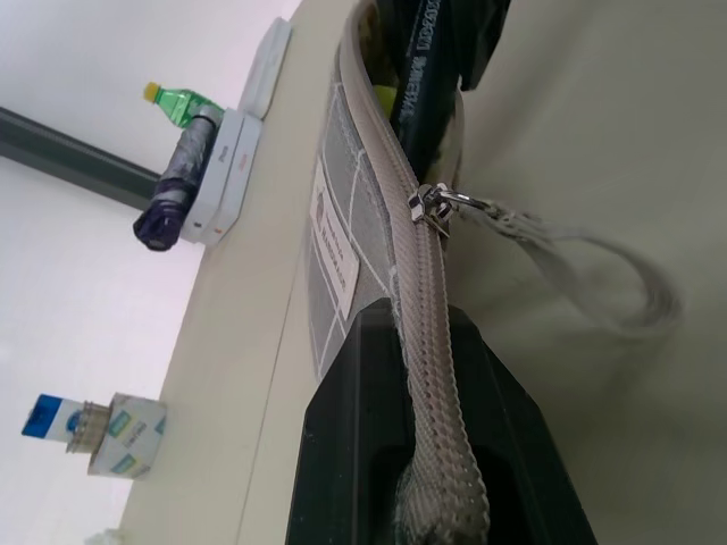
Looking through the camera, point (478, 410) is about 6.1 centimeters away.
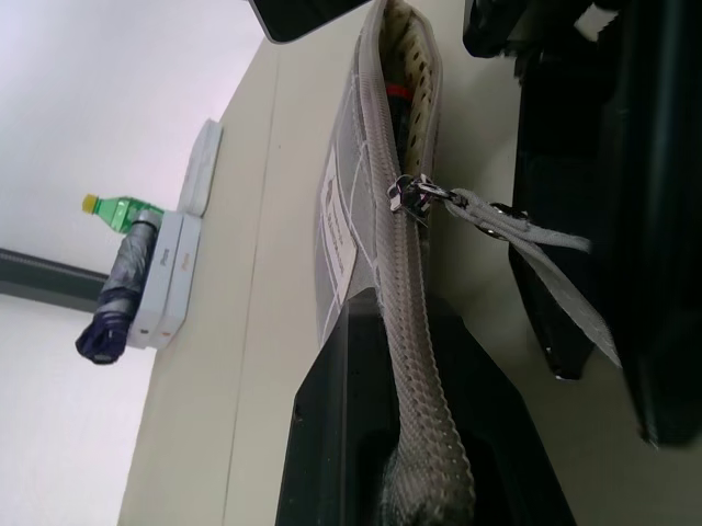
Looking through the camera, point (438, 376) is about 6.0 centimeters away.
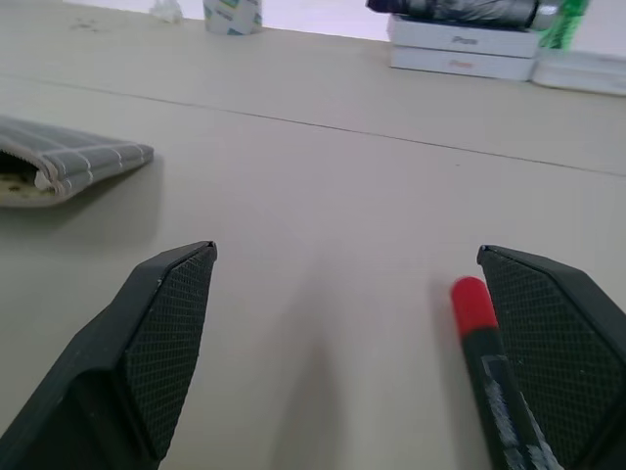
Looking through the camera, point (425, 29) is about 46.8 centimeters away.
